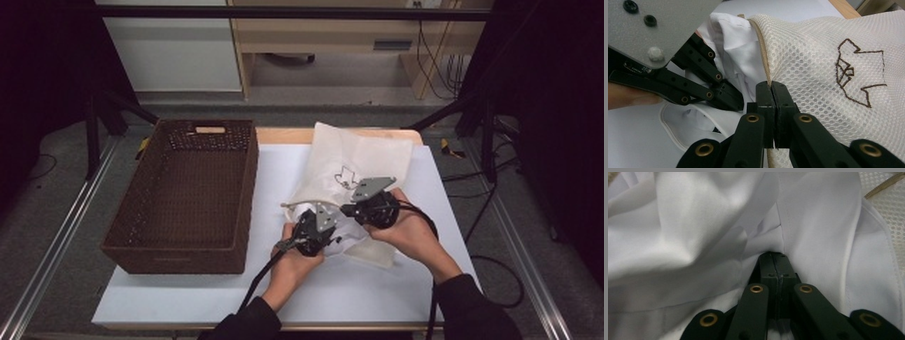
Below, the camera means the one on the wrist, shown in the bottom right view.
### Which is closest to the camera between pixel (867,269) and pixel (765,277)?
pixel (765,277)

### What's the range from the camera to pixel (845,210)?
about 5 in

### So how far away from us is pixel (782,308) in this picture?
about 3 in

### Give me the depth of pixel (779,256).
about 4 in

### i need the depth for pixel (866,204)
about 5 in

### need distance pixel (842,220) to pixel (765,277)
about 3 in

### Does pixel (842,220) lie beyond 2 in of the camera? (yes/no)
yes

